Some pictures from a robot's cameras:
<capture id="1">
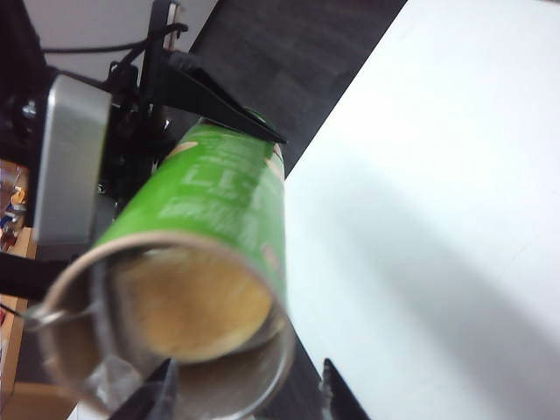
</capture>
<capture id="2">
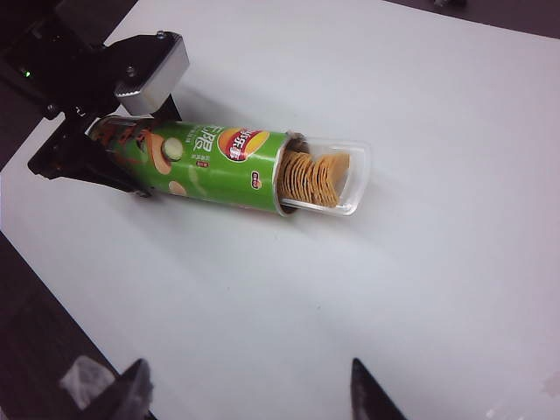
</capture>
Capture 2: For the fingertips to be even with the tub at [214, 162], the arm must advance 216 mm.
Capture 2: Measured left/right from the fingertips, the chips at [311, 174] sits 24 mm right.
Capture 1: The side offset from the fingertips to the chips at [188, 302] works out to 23 mm left.
